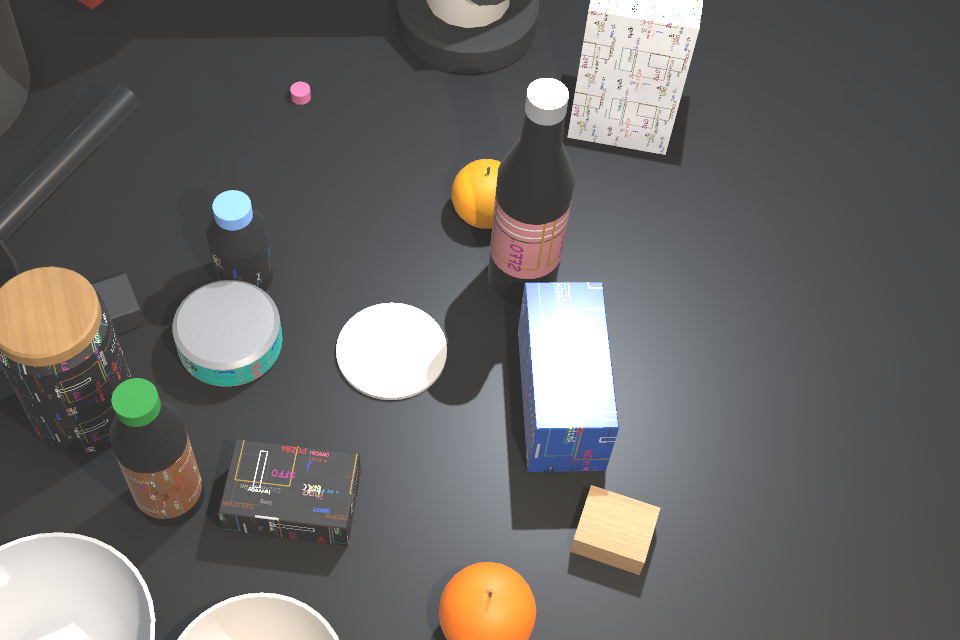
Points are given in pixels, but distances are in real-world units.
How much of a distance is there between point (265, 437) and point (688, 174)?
1.493 ft

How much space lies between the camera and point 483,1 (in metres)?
1.154

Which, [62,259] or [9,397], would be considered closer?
[9,397]

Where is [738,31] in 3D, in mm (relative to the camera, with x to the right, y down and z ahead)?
(257, -287, 1276)

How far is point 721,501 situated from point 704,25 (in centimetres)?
51.6

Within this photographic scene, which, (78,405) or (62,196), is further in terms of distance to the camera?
(62,196)

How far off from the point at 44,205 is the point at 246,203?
22.5 centimetres

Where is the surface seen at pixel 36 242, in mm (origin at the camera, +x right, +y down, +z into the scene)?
(-380, -66, 1100)

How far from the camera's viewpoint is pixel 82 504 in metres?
0.975

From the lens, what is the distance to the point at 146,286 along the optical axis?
3.549 feet

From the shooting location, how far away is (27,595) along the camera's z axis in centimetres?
92.3

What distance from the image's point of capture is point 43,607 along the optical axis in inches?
36.44

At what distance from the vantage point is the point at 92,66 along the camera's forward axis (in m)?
1.209

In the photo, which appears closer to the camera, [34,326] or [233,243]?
[34,326]

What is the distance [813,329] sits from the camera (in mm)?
1093

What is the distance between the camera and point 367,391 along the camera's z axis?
1.034 m

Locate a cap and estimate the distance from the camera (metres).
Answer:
(300, 93), 1.189 metres

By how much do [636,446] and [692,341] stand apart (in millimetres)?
113

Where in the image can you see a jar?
[61, 356]
